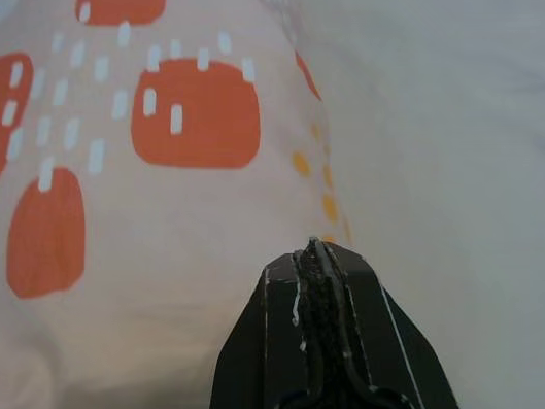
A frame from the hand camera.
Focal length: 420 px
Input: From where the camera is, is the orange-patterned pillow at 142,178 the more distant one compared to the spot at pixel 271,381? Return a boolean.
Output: True
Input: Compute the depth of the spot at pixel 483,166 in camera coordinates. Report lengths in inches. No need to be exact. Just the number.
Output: 13
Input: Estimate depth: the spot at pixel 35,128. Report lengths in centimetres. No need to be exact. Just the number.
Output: 21
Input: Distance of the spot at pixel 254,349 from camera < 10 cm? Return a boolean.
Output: True
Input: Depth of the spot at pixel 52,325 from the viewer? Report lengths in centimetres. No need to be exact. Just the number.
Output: 17
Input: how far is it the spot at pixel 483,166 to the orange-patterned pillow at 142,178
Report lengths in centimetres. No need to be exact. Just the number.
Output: 27
